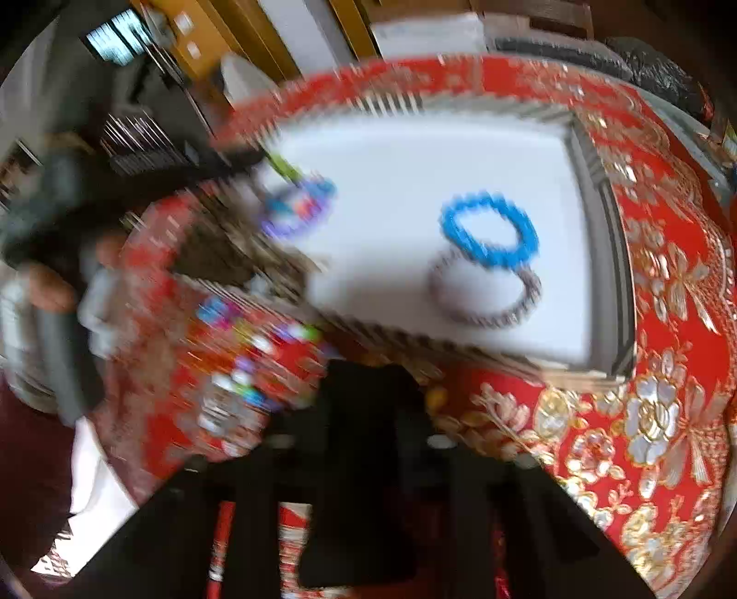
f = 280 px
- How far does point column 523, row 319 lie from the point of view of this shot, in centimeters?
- About 13.0 centimeters.
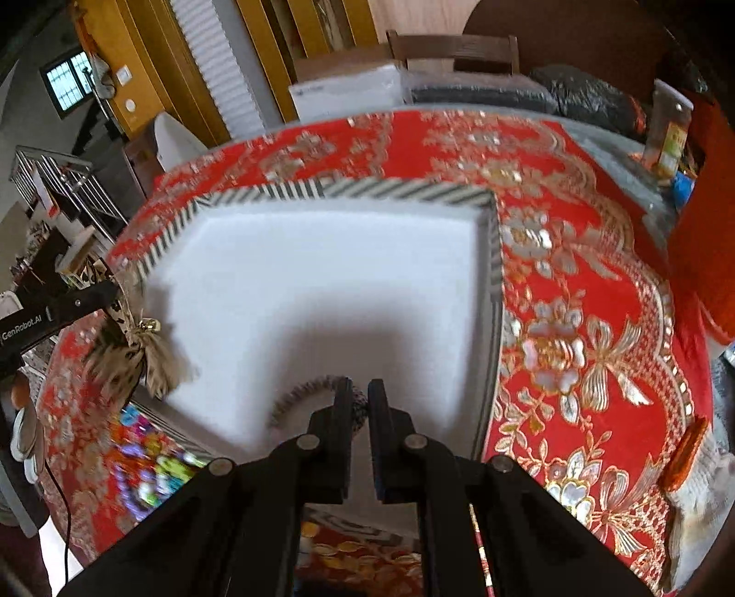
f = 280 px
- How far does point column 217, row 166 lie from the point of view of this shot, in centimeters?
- About 44.3 centimeters.
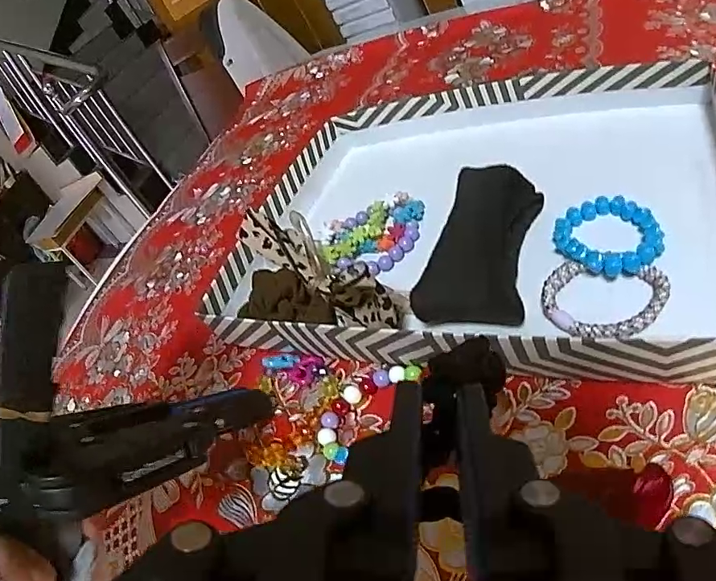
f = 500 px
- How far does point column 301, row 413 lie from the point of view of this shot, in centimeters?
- About 27.7 centimeters.
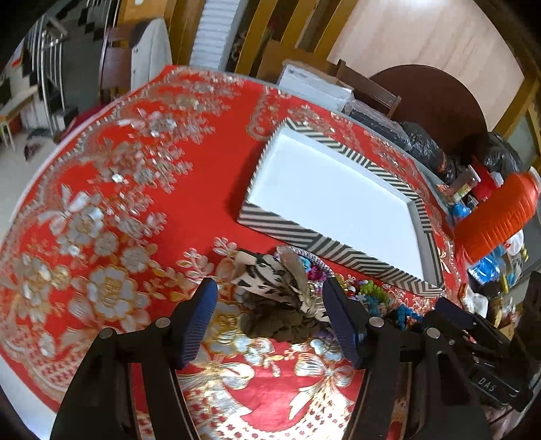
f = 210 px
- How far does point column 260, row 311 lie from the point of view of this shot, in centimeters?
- About 15.8 centimeters.
